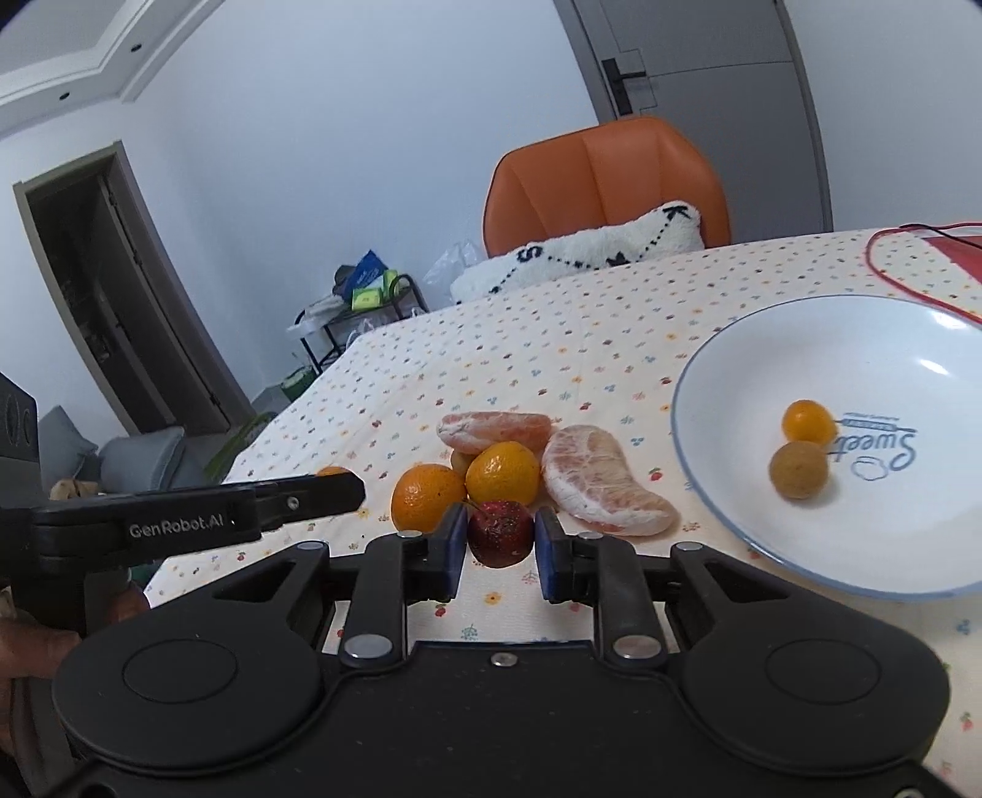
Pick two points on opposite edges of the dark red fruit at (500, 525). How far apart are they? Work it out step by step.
Physical size ≈ 2.0 cm
Edges: (500, 501), (500, 568)
Size in pixels = 568 - 501 = 67 px
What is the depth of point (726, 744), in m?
0.036
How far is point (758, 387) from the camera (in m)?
0.223
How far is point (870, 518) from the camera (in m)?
0.143
